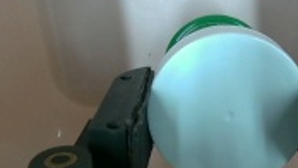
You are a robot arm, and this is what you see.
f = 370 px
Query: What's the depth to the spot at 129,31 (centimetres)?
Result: About 16.0 centimetres
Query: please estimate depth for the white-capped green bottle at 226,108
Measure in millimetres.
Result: About 88 millimetres
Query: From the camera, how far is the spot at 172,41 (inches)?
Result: About 6.2 inches
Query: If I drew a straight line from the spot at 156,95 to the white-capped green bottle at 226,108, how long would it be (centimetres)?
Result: About 1.7 centimetres
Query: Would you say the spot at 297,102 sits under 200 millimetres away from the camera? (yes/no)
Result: Yes
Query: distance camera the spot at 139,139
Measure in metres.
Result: About 0.081 metres
